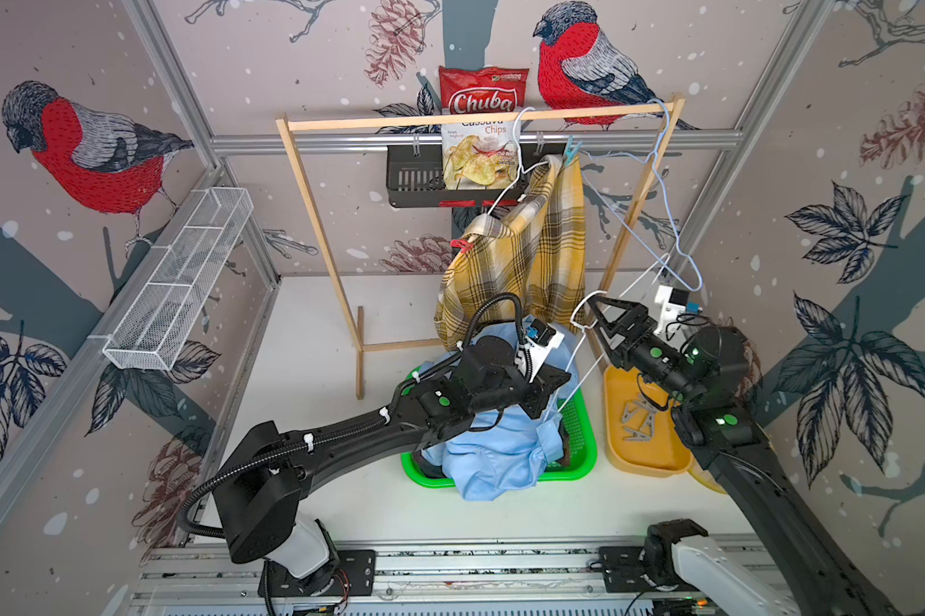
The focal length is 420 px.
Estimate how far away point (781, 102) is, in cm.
86.3
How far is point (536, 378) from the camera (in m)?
0.64
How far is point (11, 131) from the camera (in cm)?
54.8
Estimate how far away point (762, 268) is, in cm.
92.5
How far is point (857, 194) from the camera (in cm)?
70.0
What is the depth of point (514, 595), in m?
0.73
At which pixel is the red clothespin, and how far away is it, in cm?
(465, 248), 69.3 cm
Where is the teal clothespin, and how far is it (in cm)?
(571, 151), 79.5 cm
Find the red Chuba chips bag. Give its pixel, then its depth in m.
(475, 157), 0.873 m
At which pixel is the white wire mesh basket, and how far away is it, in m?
(147, 342), 0.698 m
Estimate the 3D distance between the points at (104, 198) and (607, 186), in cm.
108.5
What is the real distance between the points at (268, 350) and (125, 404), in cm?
37.0
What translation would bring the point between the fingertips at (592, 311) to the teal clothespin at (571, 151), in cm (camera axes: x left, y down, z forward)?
0.9, -30.5, 8.8
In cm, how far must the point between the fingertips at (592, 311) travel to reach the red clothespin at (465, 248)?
24.1
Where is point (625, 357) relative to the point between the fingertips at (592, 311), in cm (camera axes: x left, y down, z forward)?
-2.3, 6.9, -7.9
